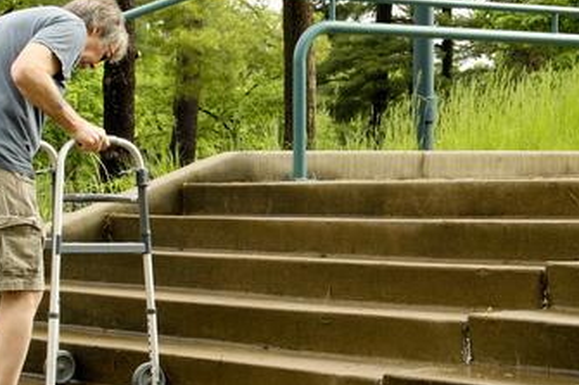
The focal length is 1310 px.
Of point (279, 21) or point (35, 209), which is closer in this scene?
point (35, 209)

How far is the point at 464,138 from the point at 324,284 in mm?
4173

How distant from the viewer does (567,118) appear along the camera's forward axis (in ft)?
33.9

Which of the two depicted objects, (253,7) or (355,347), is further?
(253,7)

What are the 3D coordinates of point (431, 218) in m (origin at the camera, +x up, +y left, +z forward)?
(-0.14, -0.76, 7.03)

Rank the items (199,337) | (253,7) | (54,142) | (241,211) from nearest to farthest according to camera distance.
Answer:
(199,337) < (241,211) < (253,7) < (54,142)

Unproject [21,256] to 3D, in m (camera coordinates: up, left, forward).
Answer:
(-0.25, 1.06, 5.21)

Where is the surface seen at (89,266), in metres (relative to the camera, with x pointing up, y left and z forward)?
(-0.42, 1.13, 7.43)

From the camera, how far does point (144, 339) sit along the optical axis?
6.35 m

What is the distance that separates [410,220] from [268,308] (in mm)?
1075

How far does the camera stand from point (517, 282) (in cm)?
575

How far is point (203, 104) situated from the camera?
36680mm

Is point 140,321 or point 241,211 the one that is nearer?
point 140,321

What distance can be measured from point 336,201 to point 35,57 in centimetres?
268

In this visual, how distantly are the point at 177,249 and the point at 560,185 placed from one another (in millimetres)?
2266

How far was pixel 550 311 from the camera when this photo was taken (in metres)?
5.49

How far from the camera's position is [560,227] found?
240 inches

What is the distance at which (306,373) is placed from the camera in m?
5.28

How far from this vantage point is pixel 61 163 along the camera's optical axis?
5.62 meters

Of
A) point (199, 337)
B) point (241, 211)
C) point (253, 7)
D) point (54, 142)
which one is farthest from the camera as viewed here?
point (54, 142)

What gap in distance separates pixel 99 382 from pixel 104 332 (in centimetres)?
61

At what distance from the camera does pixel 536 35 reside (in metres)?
7.72

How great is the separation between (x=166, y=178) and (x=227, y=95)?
20914 millimetres
